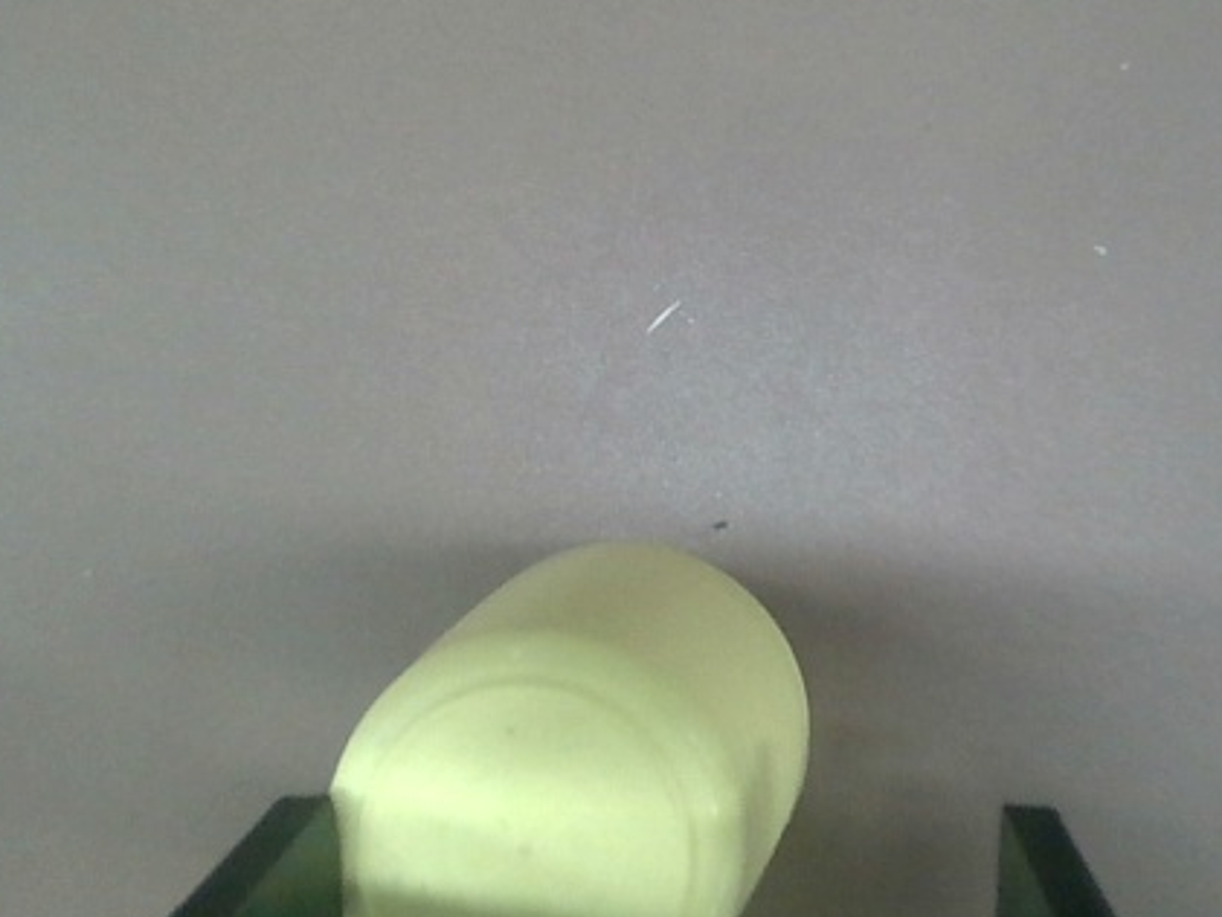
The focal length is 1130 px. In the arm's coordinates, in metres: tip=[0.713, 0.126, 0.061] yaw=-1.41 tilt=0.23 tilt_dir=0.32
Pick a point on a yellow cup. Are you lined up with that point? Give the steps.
Yellow cup: pixel (576, 828)
Spot straight below the gripper: (679, 834)
Gap right in the picture ≈ -0.011 m
Gap up in the picture ≈ 0.006 m
Picture right, in the arm's axes = (cos(yaw), sin(yaw)) = (cos(-1.41), sin(-1.41)) = (0.160, -0.987)
Picture up, in the arm's axes = (-sin(yaw), cos(yaw)) = (0.987, 0.160)
Move = gap right · picture right + gap up · picture up = -0.011 · (0.160, -0.987) + 0.006 · (0.987, 0.160) = (0.004, 0.012) m
New position = tip + move = (0.713, 0.126) + (0.004, 0.012) = (0.717, 0.138) m
Distance to move = √(0.004² + 0.012²) = 0.013 m
Lined up (within 0.02 m)? 0.013 < 0.02, so yes
